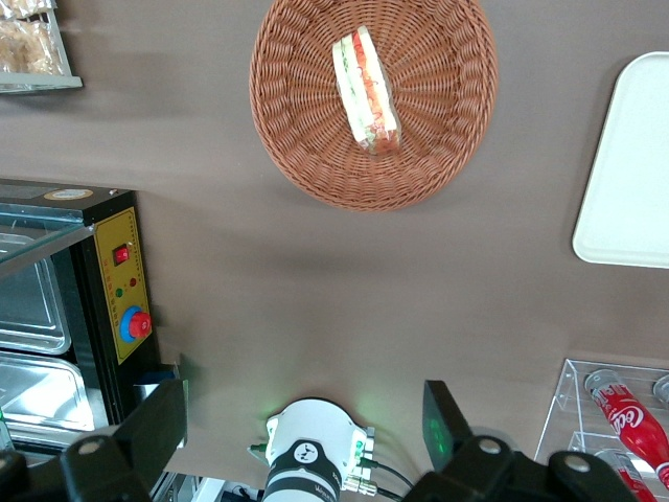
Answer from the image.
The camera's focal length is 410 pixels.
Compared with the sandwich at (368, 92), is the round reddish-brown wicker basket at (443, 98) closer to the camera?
No
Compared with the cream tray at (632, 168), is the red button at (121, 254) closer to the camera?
No
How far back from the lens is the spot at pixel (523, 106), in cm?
51.2 cm
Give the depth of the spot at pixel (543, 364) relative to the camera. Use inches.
25.7 in
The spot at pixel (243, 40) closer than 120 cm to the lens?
Yes
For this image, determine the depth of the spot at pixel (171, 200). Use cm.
63.1 cm
